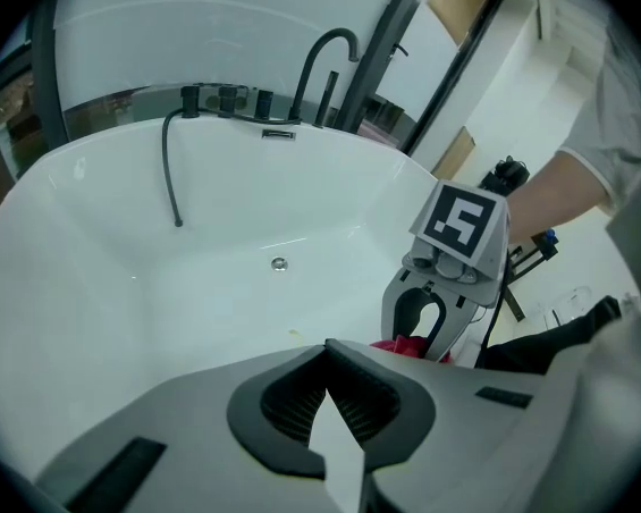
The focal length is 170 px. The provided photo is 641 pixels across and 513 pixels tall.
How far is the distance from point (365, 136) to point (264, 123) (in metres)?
1.094

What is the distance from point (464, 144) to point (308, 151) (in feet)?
5.597

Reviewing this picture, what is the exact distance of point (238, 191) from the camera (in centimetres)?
49.2

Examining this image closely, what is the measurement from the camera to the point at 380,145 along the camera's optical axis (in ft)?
2.152

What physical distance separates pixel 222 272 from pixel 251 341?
0.267m

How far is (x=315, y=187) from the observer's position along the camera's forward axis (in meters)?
0.643

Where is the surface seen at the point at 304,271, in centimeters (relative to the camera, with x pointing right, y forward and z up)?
(-6.3, 68.1, -6.1)

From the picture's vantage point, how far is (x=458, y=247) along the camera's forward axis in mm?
126

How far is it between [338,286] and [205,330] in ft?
1.609

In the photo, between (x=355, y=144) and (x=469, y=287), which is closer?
(x=469, y=287)

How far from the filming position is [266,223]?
636mm

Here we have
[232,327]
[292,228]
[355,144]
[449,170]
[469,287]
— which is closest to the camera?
[469,287]

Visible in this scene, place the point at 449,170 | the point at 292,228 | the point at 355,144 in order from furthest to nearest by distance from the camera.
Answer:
the point at 449,170
the point at 292,228
the point at 355,144

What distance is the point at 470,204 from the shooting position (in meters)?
0.118

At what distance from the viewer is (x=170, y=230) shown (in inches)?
17.00

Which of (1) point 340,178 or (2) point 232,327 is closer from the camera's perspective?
(2) point 232,327

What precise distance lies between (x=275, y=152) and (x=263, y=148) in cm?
3.9

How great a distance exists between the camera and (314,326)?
0.546 meters

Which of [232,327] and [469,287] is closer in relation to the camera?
[469,287]

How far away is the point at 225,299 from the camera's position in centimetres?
53.6

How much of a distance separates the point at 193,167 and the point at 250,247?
0.364 m

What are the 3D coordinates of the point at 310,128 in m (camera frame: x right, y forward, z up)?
(-0.033, 0.471, 0.403)

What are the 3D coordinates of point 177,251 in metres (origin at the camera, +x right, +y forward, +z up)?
(-0.481, 0.484, 0.019)
